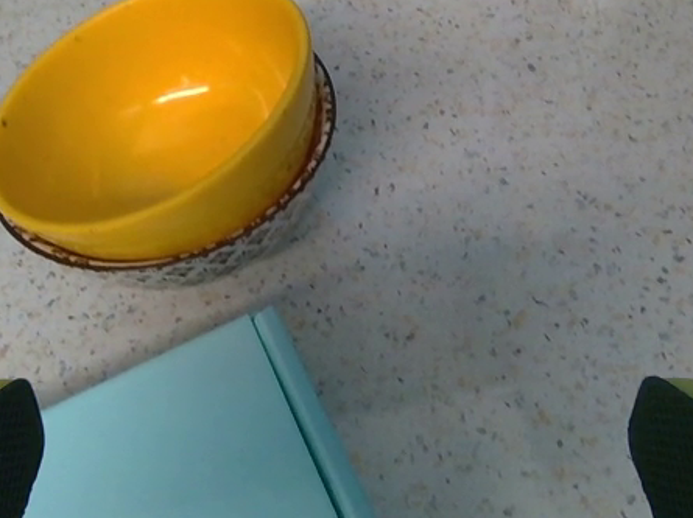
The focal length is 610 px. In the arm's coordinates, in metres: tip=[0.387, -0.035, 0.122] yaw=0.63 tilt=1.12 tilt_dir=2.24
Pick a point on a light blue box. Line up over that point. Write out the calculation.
Light blue box: pixel (207, 450)
Spot straight below the gripper: (357, 501)
Gap right in the picture ≈ -0.039 m
Gap up in the picture ≈ 0.013 m
Picture right, in the arm's axes = (cos(yaw), sin(yaw)) = (cos(0.63), sin(0.63)) = (0.808, 0.589)
Picture up, in the arm's axes = (-sin(yaw), cos(yaw)) = (-0.589, 0.808)
Move = gap right * picture right + gap up * picture up = -0.039 * (0.808, 0.589) + 0.013 * (-0.589, 0.808) = (-0.039, -0.012) m
Goal = tip + move = (0.387, -0.035) + (-0.039, -0.012) = (0.348, -0.047) m
Distance to move = sqrt((-0.039)^2 + (-0.012)^2) = 0.041 m
Lined up already (within 0.02 m)? 0.041 >= 0.02, so no
